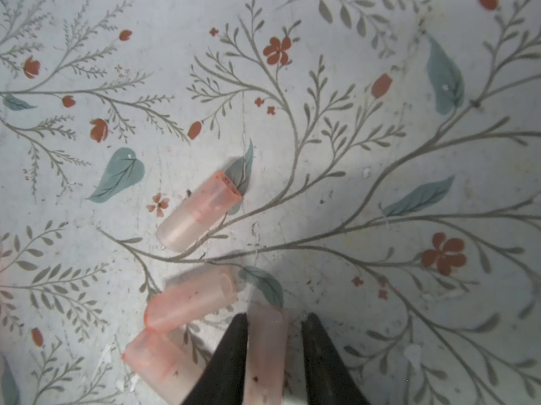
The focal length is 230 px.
> Pixel (x=530, y=314) and pixel (x=82, y=293): which of them is farther from the lens?
pixel (x=82, y=293)
> Let me know whether pixel (x=515, y=200) is farther from the camera than 0.04 m. Write 1 for yes and 0 for no.
1
> How far is pixel (x=414, y=371) from pixel (x=515, y=200)?
approx. 0.072 m
> Is the gap between the camera and pixel (x=374, y=31) smaller than 0.2 m? Write 1 for yes and 0 for no.
1
> Pixel (x=414, y=371) — depth?
approx. 0.088 m
